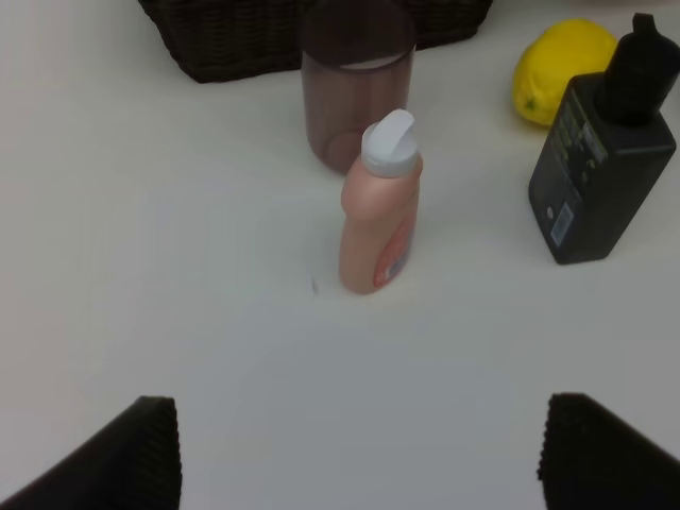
Looking at this photo, is the spot at pixel 253,20 farther from the camera than the spot at pixel 670,37? Answer yes or no.
no

Range to the spot at pixel 109,187? Tell me briefly.
0.387 m or so.

Work out how far the spot at pixel 282,463 is from the spot at pixel 313,179. Tell me briefly.
Around 0.172 m.

